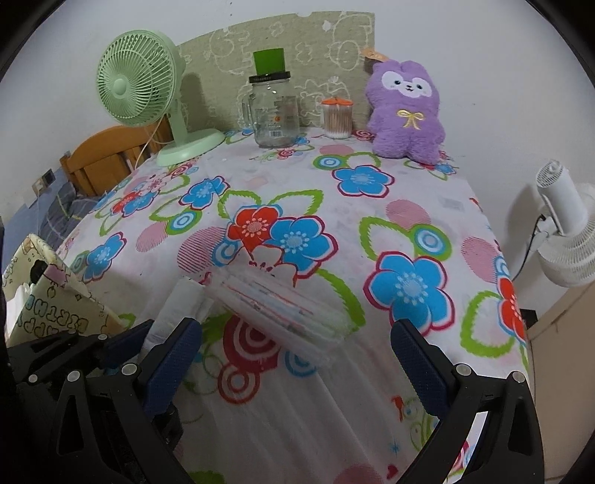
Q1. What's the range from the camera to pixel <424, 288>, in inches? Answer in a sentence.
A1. Pixel <424, 288> lies at roughly 6.5 in from the camera.

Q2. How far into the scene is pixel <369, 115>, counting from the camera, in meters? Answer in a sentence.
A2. The estimated depth of pixel <369, 115> from the camera is 0.410 m.

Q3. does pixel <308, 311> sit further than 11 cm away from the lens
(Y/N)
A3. Y

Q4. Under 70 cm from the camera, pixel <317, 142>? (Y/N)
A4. Y

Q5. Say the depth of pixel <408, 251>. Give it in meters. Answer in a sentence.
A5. Pixel <408, 251> has a depth from the camera of 0.195 m.

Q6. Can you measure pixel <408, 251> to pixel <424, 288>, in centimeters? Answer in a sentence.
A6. From pixel <408, 251> to pixel <424, 288> it is 4.3 cm.

